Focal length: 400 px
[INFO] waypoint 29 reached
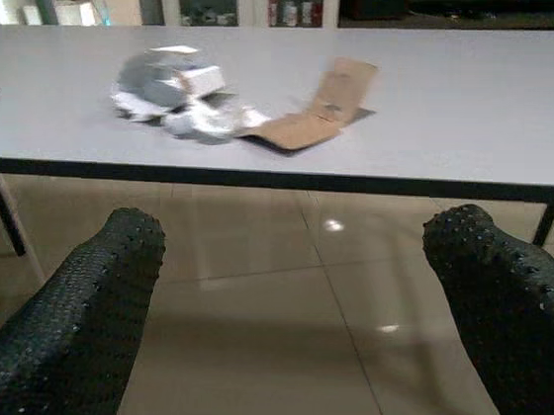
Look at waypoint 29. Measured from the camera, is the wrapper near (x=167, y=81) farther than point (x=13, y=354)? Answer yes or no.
Yes

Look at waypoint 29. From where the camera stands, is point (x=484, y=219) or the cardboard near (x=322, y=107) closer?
point (x=484, y=219)

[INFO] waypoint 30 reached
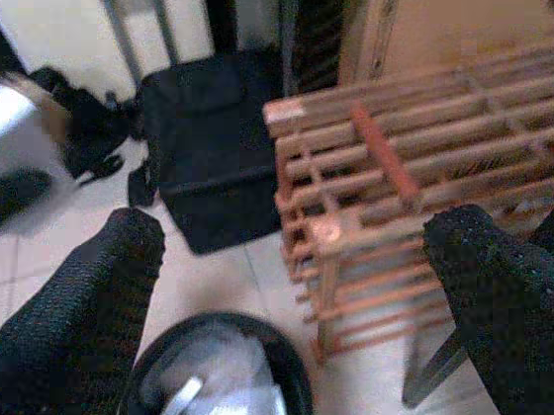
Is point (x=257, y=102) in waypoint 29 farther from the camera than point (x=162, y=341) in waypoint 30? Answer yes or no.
No

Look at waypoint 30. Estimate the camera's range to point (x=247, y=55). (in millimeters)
990

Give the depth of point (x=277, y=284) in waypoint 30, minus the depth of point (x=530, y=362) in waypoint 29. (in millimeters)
779

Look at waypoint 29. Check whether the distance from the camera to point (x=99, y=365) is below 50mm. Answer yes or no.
No

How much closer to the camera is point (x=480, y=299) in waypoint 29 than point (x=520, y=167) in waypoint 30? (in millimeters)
359

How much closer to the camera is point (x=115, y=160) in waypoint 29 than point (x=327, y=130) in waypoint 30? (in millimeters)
186

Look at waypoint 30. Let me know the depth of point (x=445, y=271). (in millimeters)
97

